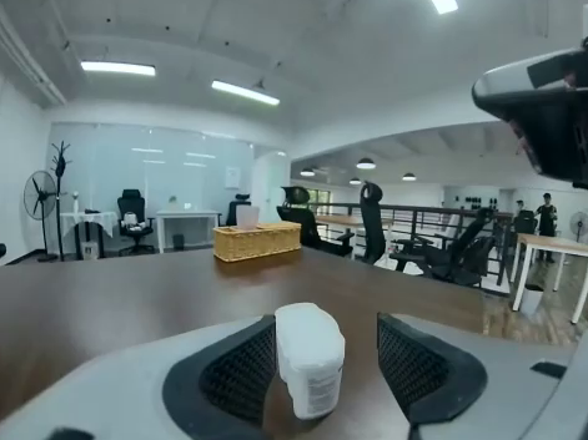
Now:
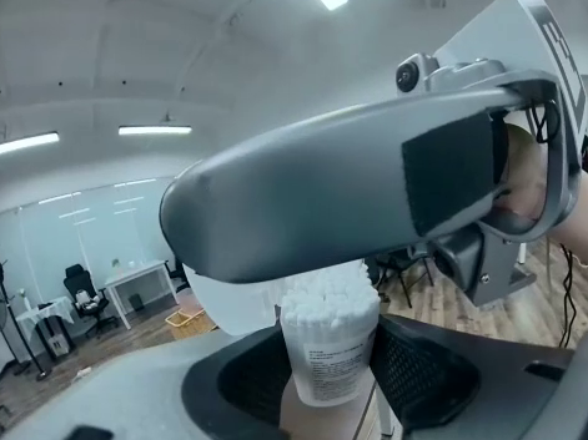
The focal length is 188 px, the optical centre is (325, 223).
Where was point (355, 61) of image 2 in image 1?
[453, 69]
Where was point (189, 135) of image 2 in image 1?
[275, 106]
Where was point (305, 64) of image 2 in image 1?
[402, 63]
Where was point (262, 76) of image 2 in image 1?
[357, 68]
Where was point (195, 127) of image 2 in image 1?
[283, 101]
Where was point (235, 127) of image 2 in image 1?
[319, 111]
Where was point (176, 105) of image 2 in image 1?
[270, 76]
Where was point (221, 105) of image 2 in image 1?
[311, 87]
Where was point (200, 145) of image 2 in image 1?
[282, 119]
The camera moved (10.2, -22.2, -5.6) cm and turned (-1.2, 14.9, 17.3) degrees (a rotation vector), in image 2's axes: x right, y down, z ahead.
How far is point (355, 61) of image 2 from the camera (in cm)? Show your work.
Match in image 1: (453, 69)
Lens distortion: too large to triangulate
Depth by eye ≈ 217.2 cm
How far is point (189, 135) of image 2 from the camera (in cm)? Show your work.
Match in image 1: (275, 106)
Lens distortion: too large to triangulate
Depth by eye ≈ 364.3 cm
